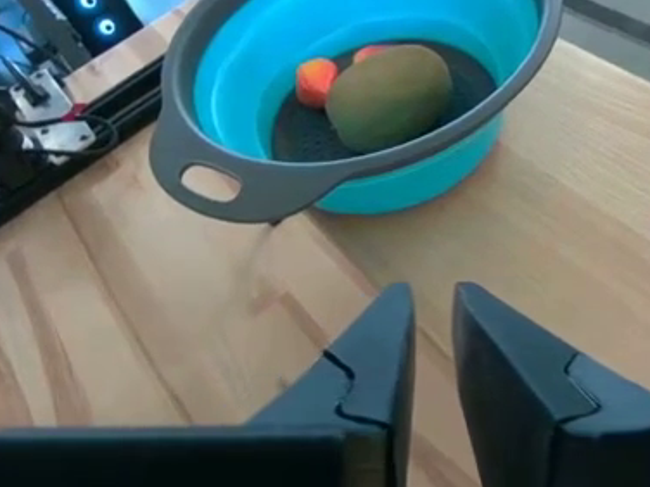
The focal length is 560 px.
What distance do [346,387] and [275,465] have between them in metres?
0.032

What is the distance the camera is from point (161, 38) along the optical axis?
29.56 inches

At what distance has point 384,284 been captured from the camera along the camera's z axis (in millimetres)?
283

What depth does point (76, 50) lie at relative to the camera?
1.621 metres

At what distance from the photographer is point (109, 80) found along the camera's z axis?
730 mm

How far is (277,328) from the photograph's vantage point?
46.3 cm

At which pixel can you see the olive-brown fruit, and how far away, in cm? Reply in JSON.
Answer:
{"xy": [391, 92], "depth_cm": 28.4}

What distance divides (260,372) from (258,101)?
0.212 metres

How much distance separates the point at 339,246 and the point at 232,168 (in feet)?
0.283

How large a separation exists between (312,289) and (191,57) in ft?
0.738

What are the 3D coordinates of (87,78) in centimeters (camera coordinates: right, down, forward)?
(-30.1, -21.2, 74.8)

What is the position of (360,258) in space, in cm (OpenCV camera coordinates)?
(1.9, 0.7, 29.5)

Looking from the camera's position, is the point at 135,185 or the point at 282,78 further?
the point at 135,185

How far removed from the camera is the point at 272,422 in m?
0.061

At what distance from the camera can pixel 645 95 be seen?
0.296m

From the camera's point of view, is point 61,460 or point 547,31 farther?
point 547,31

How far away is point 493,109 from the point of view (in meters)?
0.218

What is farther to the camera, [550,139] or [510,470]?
[550,139]

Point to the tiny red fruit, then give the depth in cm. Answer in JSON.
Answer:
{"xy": [315, 78], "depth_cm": 34.0}
